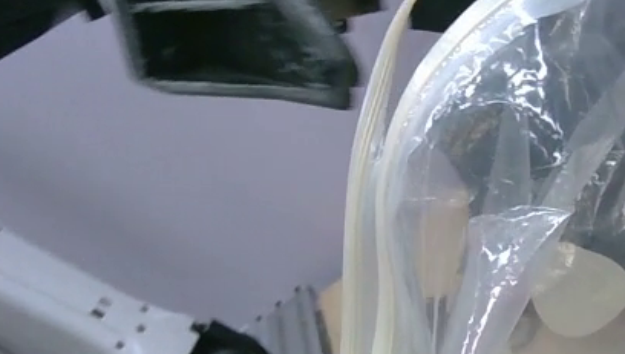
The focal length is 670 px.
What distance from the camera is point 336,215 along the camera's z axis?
0.798 metres

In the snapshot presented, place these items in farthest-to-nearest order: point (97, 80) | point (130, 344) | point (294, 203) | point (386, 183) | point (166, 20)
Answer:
point (294, 203), point (97, 80), point (130, 344), point (166, 20), point (386, 183)

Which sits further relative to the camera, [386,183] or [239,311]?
[239,311]

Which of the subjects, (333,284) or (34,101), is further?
(333,284)

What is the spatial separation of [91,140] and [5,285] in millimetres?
292

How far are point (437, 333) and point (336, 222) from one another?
0.677 metres

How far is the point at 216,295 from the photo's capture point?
0.817 meters

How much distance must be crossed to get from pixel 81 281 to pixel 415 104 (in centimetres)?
41.8

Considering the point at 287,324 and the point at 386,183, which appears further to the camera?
the point at 287,324

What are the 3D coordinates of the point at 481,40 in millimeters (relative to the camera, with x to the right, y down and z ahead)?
(36, -29, 138)

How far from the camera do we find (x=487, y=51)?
13.8 cm

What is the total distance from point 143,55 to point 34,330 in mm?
336

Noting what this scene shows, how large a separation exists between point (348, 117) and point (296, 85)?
0.594 m

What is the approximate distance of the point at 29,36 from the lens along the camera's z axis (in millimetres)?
328

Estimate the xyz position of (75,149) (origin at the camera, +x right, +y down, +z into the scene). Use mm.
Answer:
(-238, -27, 748)

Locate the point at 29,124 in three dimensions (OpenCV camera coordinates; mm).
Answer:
(-277, -51, 736)

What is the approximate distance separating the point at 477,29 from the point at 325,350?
58.5 cm

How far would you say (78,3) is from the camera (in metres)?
0.311

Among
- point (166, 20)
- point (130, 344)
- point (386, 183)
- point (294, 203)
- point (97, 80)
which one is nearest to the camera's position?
point (386, 183)

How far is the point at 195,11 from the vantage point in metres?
0.201

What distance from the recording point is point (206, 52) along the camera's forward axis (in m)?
0.203

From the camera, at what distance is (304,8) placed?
0.521 ft

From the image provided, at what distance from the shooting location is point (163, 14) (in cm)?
20.4
